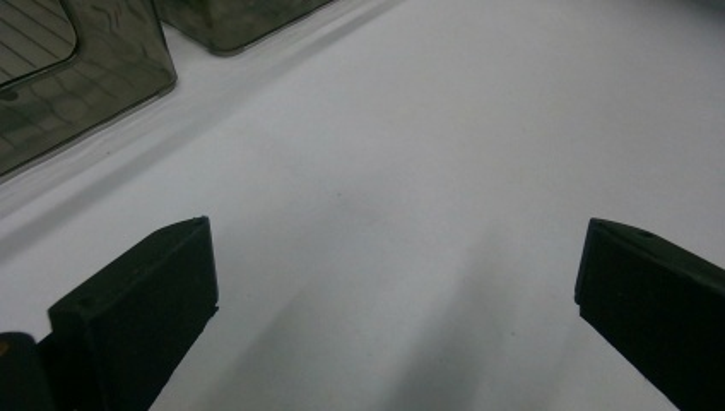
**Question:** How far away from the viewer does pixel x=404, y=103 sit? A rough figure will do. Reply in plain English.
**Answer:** Maybe 7 in.

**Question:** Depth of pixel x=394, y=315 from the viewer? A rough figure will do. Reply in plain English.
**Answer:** It's about 5 in away.

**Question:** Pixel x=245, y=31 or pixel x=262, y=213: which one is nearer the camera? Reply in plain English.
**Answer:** Pixel x=262, y=213, it seems.

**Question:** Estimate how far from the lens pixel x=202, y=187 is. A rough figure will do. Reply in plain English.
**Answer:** 6 in.

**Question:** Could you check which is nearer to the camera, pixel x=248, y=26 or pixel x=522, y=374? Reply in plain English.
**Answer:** Pixel x=522, y=374.

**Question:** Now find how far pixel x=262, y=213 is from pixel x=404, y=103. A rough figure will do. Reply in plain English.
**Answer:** About 4 in apart.

